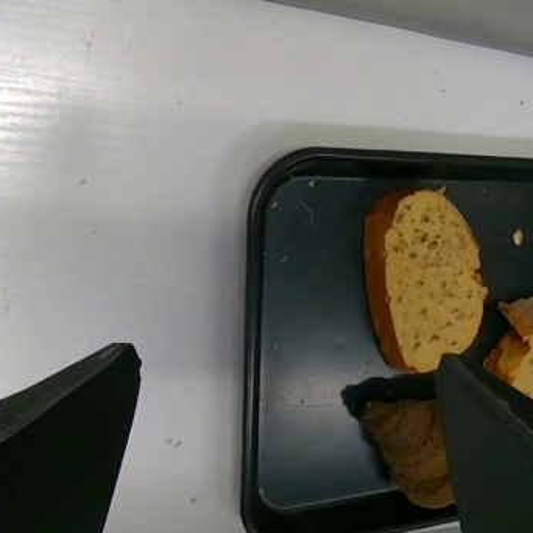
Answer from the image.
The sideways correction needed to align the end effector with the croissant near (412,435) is 6.8cm to the right.
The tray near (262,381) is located 21.6cm from the end effector's fingertips.
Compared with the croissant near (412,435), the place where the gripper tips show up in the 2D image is higher.
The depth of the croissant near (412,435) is 37.0cm.
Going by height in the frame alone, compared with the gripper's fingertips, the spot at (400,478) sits lower.
